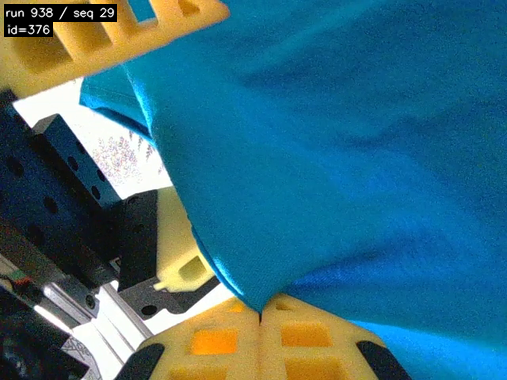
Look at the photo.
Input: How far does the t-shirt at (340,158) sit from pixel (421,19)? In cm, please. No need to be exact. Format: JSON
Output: {"value_cm": 7}
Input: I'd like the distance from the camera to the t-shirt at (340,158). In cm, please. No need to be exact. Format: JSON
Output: {"value_cm": 16}
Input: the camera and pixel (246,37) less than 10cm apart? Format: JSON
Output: {"value": false}
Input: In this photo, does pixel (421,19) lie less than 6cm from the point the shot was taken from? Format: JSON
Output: {"value": false}
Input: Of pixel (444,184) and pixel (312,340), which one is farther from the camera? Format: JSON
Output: {"value": "pixel (444,184)"}
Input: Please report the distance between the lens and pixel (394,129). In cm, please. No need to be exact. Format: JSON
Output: {"value_cm": 15}
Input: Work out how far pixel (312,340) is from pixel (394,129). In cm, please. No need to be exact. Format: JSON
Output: {"value_cm": 11}
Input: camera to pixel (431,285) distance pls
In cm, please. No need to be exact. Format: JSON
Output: {"value_cm": 15}
